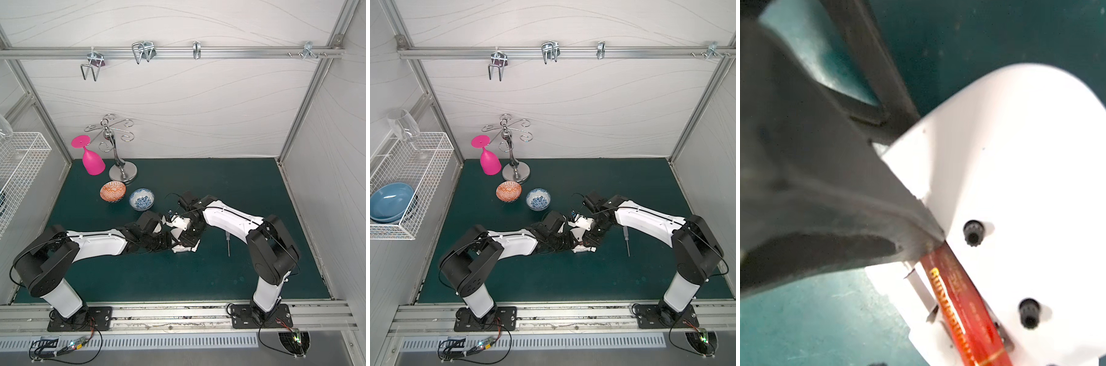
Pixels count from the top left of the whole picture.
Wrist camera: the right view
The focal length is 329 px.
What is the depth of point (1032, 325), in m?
0.110
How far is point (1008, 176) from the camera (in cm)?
10.6
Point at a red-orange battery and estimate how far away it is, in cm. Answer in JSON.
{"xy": [968, 323], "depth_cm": 10.9}
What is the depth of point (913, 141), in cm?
10.7
